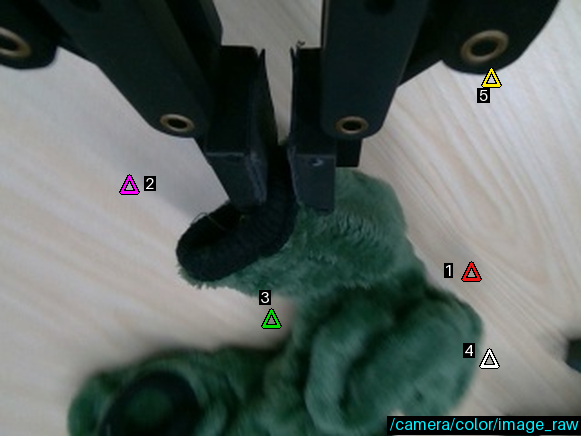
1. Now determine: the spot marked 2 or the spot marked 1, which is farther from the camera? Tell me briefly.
Probably the spot marked 1.
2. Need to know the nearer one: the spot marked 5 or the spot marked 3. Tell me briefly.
The spot marked 5, I think.
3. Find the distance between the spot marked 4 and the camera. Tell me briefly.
Maybe 23.3 cm.
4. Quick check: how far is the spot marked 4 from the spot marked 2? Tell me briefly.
About 22.3 cm.
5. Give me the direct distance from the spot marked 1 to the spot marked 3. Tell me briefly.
~10.6 cm
